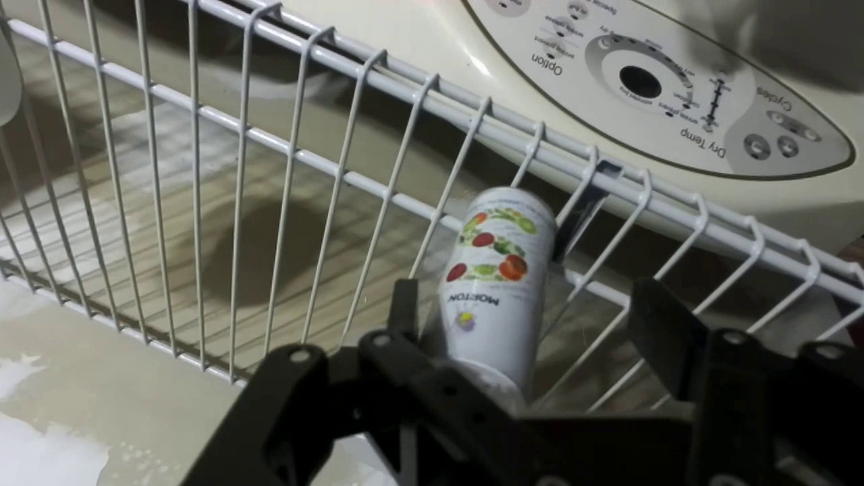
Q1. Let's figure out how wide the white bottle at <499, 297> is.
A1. Somewhere near 3.8 cm.

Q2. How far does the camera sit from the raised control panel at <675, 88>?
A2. 37.3 cm.

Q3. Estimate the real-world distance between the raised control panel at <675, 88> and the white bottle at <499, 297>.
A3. Close to 29.2 cm.

